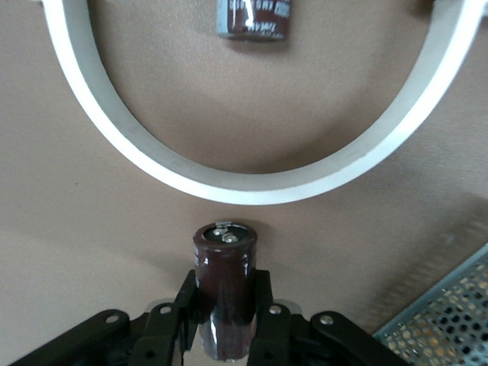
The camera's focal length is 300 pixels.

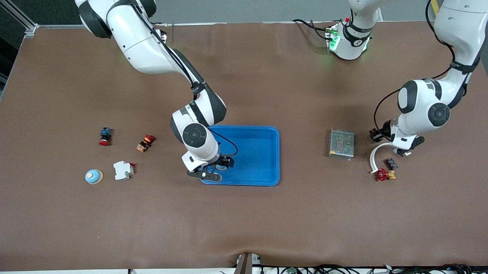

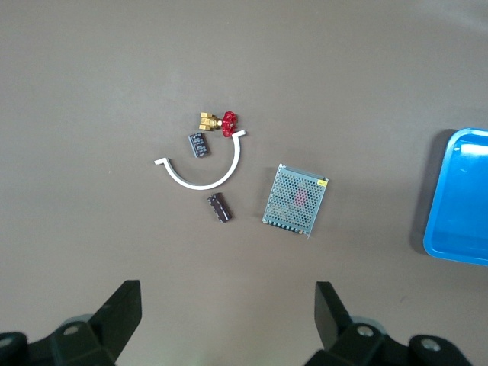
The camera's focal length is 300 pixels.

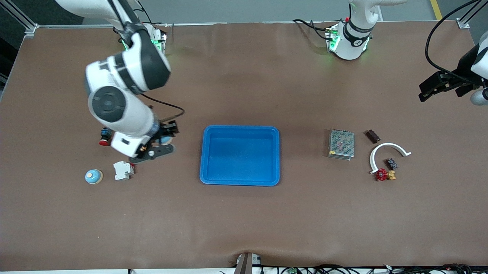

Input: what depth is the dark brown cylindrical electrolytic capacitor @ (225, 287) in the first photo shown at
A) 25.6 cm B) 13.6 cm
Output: B
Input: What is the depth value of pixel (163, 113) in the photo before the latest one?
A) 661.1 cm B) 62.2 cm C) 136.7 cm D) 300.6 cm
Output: B
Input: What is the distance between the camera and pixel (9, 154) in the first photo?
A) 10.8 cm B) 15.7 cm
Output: B
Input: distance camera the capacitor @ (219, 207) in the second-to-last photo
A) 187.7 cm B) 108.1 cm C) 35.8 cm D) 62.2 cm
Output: D
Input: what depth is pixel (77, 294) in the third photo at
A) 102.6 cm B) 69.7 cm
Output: B
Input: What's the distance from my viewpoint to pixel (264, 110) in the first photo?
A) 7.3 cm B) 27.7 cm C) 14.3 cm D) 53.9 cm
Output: C
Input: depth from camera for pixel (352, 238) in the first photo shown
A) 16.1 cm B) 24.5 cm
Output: A
